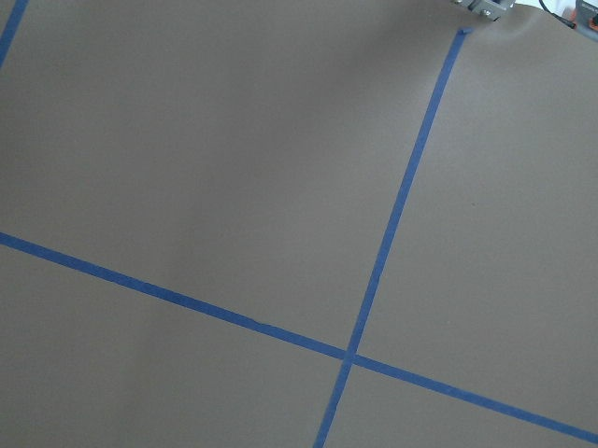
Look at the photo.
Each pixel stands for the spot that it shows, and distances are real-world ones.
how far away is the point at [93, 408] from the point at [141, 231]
Approximately 166 millimeters
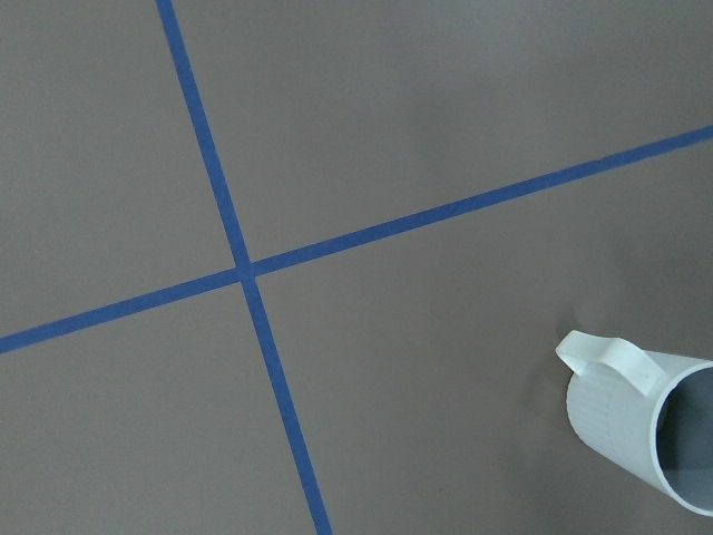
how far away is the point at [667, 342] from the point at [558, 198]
Approximately 126 millimeters
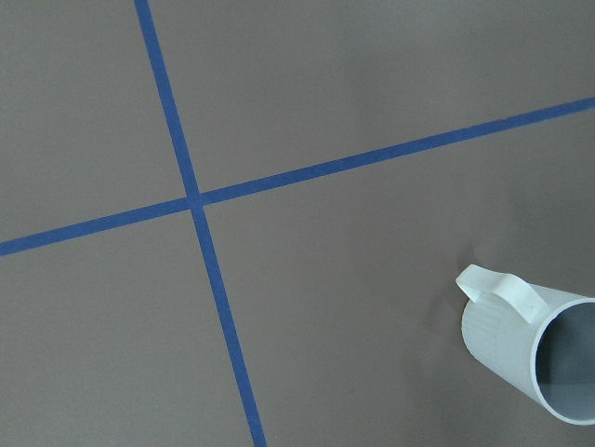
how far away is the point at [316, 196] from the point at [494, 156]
Approximately 153 millimeters
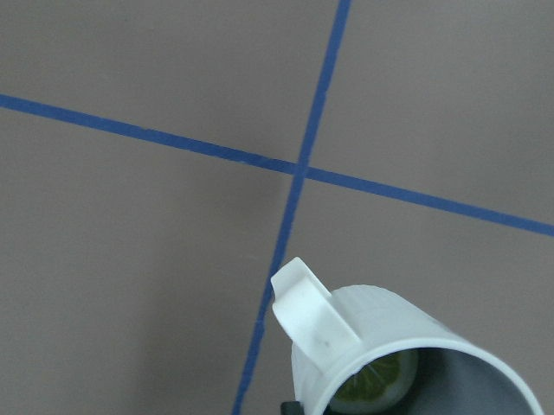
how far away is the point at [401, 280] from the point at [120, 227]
Approximately 249 millimeters
